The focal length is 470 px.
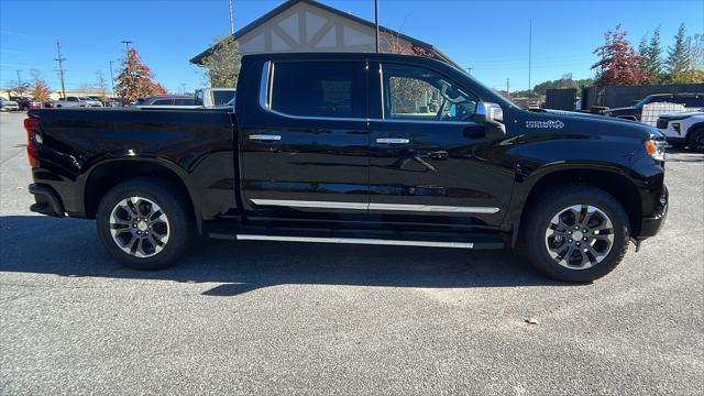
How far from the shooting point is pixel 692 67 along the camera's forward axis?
39.7 m

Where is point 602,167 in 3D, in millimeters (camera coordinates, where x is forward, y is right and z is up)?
(4070, 2158, 261)

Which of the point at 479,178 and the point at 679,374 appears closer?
the point at 679,374

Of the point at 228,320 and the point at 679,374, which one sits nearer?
the point at 679,374

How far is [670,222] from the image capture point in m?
6.14

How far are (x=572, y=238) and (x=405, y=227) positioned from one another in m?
1.48

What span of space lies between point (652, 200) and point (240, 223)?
12.2ft

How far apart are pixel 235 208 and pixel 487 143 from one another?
2354mm

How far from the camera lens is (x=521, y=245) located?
446cm

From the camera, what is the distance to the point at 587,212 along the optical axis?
414 cm

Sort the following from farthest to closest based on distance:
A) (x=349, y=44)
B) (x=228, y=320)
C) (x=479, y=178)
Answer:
(x=349, y=44), (x=479, y=178), (x=228, y=320)

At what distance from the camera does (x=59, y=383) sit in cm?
274

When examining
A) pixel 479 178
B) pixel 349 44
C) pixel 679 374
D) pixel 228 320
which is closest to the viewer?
pixel 679 374

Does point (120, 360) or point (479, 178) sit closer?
point (120, 360)

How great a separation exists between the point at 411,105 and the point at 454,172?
0.77 m

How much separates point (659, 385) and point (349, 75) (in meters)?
3.27

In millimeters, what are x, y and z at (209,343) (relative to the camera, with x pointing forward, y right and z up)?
(3172, -957, -979)

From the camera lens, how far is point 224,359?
2.98 metres

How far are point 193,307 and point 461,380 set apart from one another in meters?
2.12

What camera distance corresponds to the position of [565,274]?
13.8 feet

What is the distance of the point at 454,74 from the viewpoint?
13.8 ft

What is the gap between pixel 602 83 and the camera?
31.6 m

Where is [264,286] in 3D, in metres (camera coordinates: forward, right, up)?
(4.12, -0.76, -0.77)
